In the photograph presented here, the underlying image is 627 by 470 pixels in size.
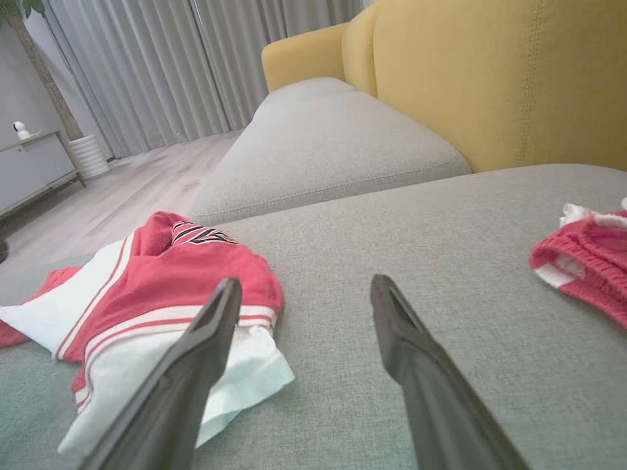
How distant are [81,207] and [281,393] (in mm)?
2557

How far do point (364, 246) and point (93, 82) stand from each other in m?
4.215

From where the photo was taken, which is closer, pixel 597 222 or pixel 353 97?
pixel 597 222

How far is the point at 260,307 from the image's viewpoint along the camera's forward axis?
208 millimetres

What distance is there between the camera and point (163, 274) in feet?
0.679

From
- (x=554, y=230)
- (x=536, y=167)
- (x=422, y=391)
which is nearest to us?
(x=422, y=391)

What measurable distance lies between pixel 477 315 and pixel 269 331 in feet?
0.431

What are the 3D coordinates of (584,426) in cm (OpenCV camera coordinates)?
(12.3, 8.6, 13.8)

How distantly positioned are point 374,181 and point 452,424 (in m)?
0.537

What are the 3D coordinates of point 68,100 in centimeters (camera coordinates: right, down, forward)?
(-245.6, -135.6, 317.9)

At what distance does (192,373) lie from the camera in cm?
7.0

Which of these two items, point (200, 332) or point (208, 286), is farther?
point (208, 286)

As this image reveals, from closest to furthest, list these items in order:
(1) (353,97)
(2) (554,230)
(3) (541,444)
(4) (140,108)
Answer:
(3) (541,444), (2) (554,230), (1) (353,97), (4) (140,108)

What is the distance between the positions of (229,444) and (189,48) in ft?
12.733

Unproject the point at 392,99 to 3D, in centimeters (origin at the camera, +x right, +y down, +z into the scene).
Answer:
(28.1, -48.5, 120.5)

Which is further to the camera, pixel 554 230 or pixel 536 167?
pixel 536 167

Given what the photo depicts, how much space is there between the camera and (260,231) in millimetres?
371

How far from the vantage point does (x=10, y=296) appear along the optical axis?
0.358m

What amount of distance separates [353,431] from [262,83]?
372.8 centimetres

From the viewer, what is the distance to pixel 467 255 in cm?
25.5

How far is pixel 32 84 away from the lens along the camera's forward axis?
2780 millimetres

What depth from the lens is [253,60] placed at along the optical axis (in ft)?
10.983

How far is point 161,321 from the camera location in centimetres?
18.9
